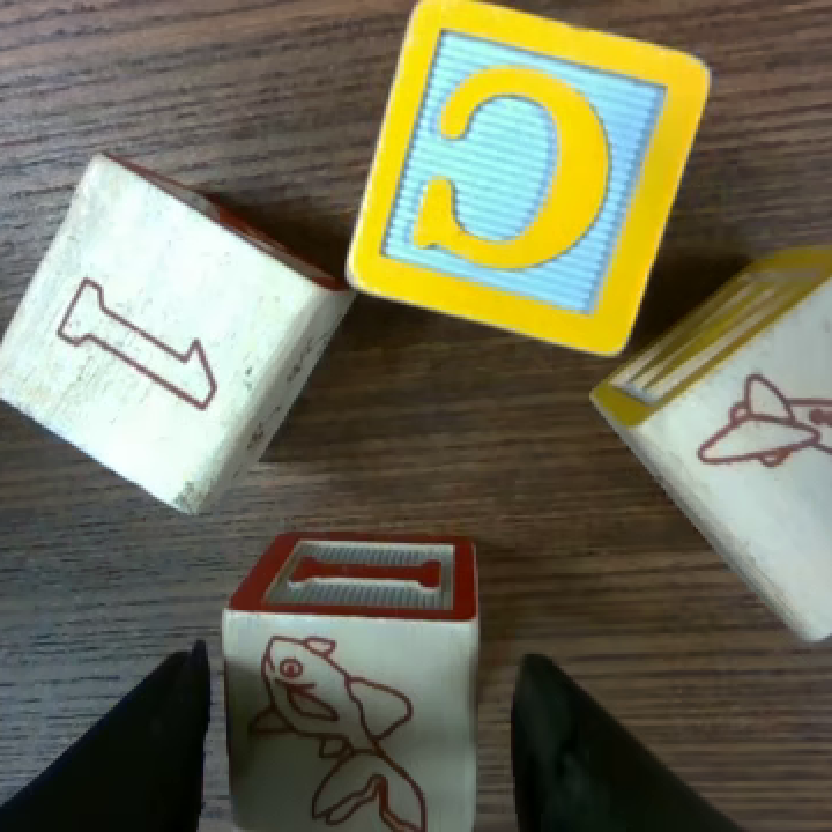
Input: If a bug swapped left and right in a detector, which object would it wrongly call the left one, the yellow cube seen at (544, 112) or the white cube seen at (350, 615)?
Output: the yellow cube
Input: Suppose the yellow cube seen at (544, 112) leans over sideways onto the white cube seen at (350, 615). Which side of the yellow cube seen at (544, 112) should be propped, left or right, camera's view?
Output: left
